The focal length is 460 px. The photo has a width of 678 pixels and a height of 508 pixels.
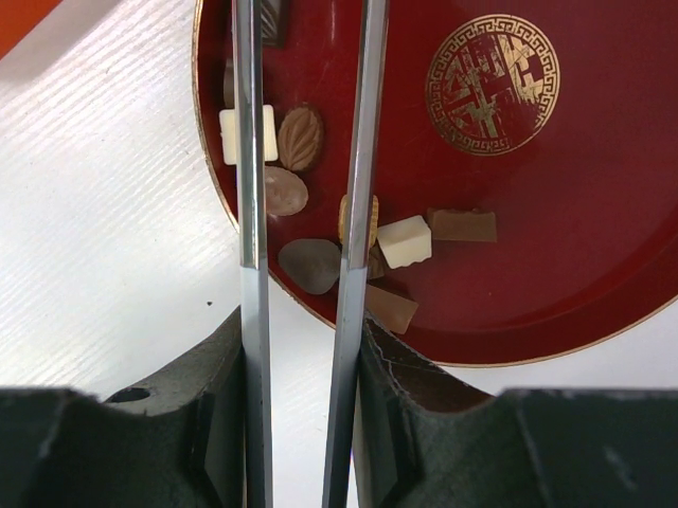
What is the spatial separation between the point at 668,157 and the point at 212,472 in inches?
11.48

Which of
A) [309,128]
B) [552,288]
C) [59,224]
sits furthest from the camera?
[552,288]

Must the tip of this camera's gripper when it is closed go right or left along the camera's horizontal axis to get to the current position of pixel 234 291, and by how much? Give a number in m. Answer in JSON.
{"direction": "left", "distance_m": 0.051}

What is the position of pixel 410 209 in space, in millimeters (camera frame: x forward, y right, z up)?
(258, 39, 25)

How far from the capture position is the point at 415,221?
0.251 m

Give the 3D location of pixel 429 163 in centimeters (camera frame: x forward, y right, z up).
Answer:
(25.2, 4.8, 4.9)

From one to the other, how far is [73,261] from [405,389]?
24.9 cm

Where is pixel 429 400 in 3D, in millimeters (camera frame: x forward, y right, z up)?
(72, 14, -23)

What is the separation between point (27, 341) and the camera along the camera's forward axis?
27.1cm

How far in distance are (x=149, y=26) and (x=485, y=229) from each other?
0.664ft

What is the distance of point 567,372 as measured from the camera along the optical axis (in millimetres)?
299

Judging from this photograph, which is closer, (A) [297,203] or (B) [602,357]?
(A) [297,203]

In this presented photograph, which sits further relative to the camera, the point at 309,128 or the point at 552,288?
the point at 552,288

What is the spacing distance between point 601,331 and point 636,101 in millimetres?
125

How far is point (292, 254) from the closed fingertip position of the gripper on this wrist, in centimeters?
9.8

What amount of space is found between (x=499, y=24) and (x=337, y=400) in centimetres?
21.4

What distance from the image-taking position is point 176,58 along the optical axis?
9.17 inches

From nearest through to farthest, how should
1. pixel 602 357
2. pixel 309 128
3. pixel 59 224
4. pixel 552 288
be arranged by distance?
pixel 309 128
pixel 59 224
pixel 552 288
pixel 602 357

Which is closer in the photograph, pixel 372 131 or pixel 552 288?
pixel 372 131

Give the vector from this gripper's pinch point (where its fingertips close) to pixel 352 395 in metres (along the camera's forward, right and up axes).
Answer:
(-0.046, 0.015, -0.014)

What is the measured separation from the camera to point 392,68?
9.32 inches

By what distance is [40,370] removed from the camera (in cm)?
27.8

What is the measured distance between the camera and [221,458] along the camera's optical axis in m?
0.067

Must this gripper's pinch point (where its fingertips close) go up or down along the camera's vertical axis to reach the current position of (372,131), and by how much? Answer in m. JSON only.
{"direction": "up", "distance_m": 0.043}

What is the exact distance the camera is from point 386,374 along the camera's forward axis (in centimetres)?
8.6

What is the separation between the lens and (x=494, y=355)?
0.267 m

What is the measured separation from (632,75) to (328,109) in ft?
0.521
